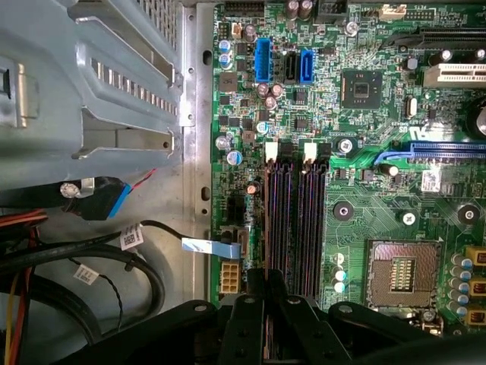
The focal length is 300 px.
Q: the square metal CPU socket at (402, 266), width
[centimetres]
A: Roughly 4.3 cm
Q: Give me the depth of the green motherboard at (402, 194). [centimetres]
A: Roughly 18.1 cm
